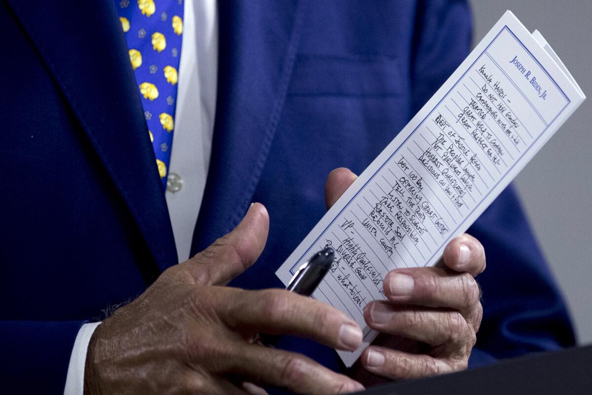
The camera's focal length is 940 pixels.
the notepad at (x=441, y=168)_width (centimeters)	8.4
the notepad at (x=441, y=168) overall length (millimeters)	213
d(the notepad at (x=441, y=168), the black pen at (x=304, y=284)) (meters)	0.115
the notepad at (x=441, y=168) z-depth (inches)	23.3
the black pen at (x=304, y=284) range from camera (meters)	0.563
